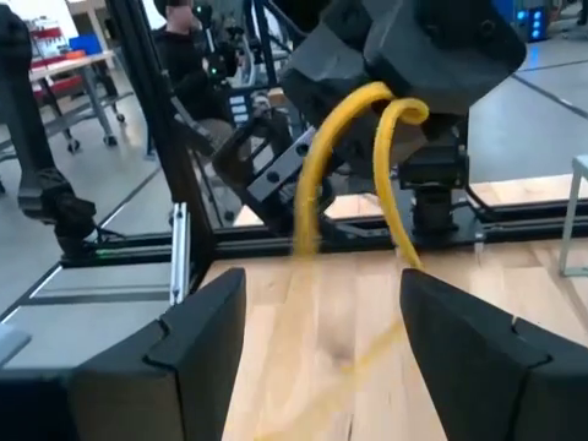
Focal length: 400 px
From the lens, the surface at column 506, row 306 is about 46 centimeters away.
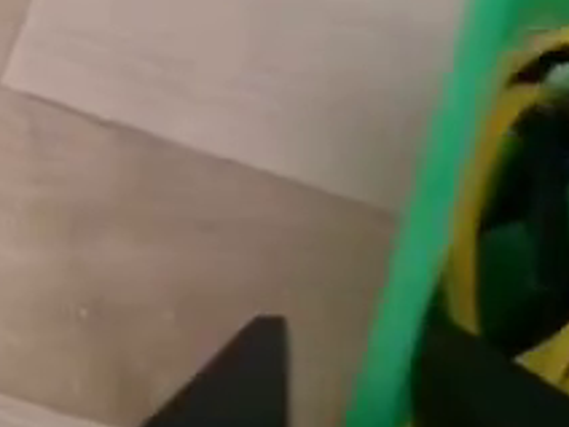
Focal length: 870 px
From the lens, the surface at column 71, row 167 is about 15 centimeters away.
